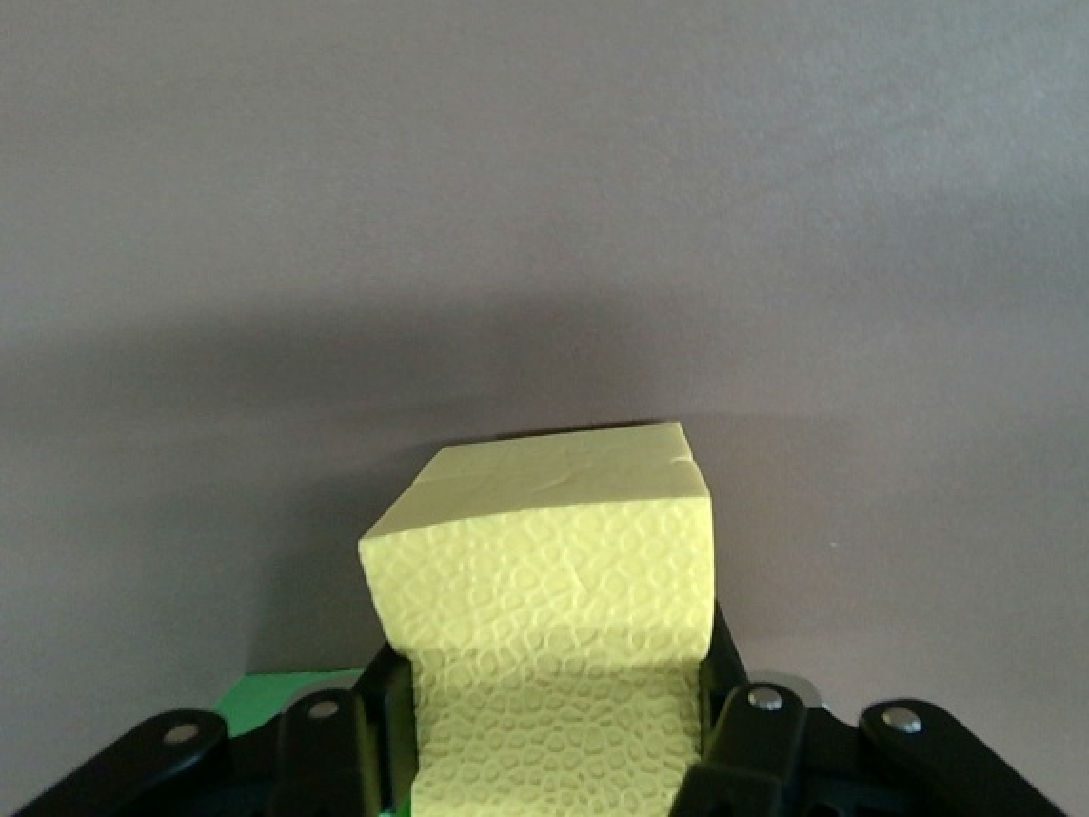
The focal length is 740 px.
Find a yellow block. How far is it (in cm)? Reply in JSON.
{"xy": [539, 570], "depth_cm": 13.0}
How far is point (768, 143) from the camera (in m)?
0.182
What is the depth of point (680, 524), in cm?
12.8
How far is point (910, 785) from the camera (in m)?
0.097
